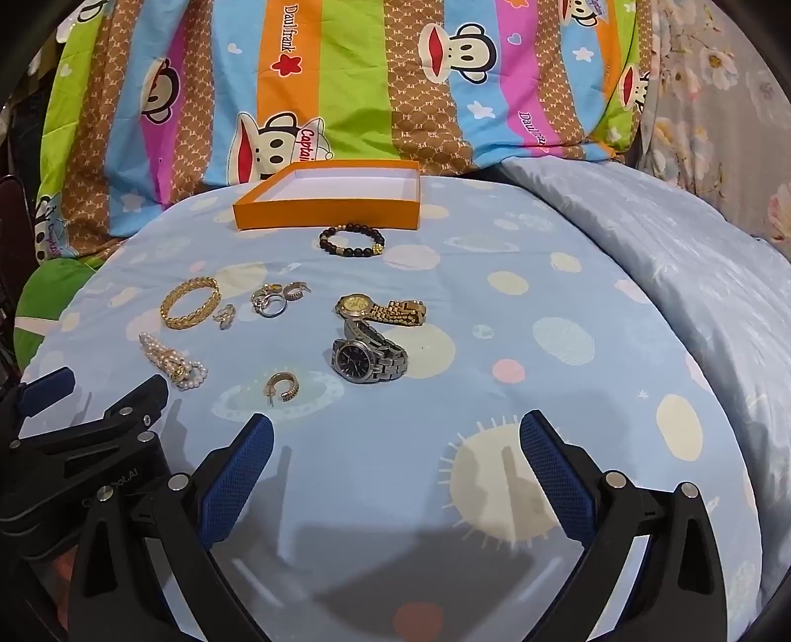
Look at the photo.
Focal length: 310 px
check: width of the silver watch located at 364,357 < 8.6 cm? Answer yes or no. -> yes
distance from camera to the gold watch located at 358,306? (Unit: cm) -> Around 20.3 cm.
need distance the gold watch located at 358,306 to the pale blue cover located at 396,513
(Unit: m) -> Looks like 0.132 m.
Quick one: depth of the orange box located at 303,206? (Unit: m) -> 0.287 m or so.
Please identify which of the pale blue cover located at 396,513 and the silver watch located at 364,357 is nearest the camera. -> I'd say the pale blue cover.
